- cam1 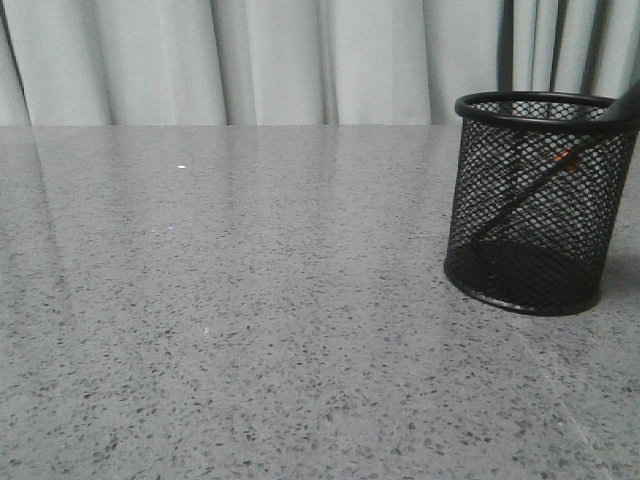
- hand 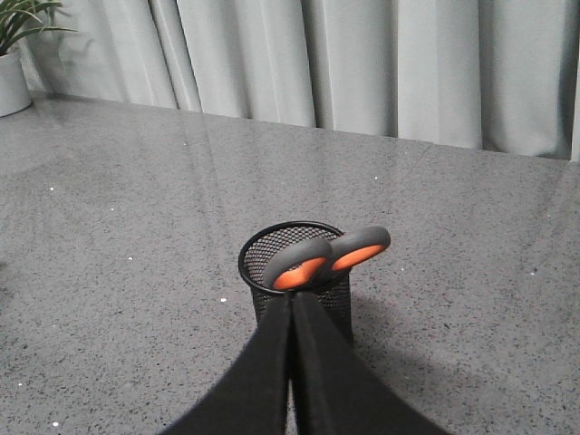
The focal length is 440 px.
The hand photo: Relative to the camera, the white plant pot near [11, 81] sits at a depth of 105.5 centimetres.
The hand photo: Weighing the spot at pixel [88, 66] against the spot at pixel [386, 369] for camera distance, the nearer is the spot at pixel [386, 369].
